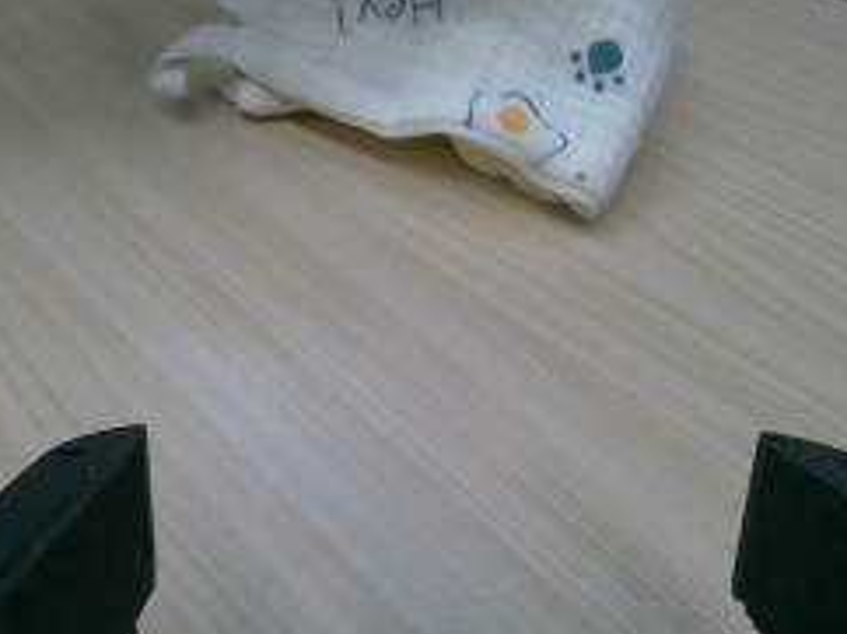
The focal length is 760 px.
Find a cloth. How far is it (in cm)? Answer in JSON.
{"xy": [453, 71], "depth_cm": 22.4}
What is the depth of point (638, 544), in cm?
16.0
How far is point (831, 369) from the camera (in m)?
0.199
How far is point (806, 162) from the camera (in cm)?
26.5
